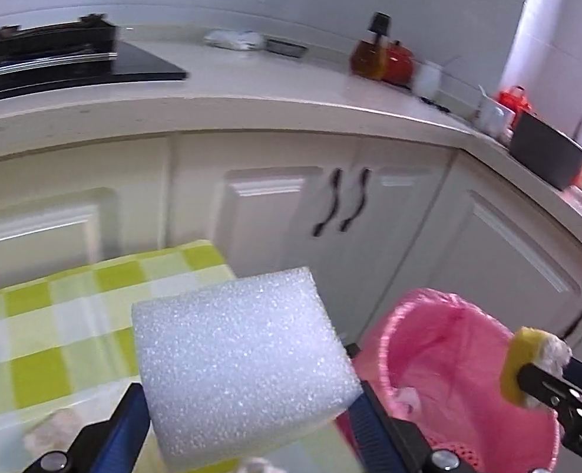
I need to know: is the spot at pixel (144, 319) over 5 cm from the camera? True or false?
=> true
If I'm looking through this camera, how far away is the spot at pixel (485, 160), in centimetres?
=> The spot at pixel (485, 160) sits about 63.9 cm away.
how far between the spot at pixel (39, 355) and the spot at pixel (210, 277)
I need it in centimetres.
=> Approximately 21.2 cm.
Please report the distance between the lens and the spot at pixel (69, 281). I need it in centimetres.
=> 35.0 cm or so.
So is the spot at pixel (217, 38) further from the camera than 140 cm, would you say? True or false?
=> false
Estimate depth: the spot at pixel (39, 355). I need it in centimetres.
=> About 26.6 cm from the camera.
